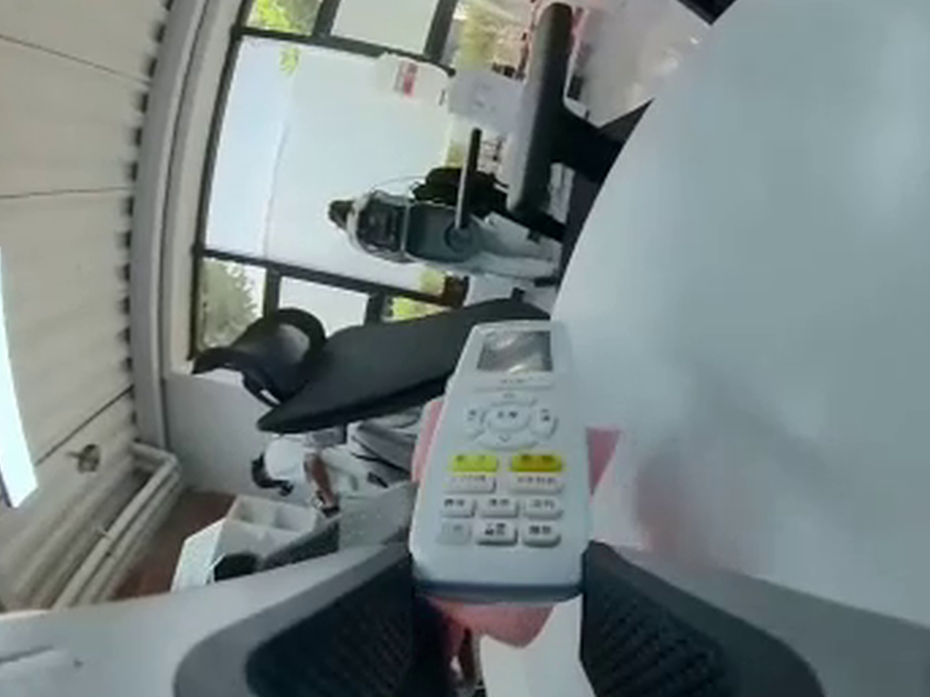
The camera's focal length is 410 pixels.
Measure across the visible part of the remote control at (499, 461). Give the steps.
Actual size ≈ 4.4 cm
Edge pixels: (427, 461), (587, 461)
Size in pixels = 587 − 427 = 160 px
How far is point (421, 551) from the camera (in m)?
0.094
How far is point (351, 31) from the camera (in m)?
2.610
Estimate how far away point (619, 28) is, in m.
2.048
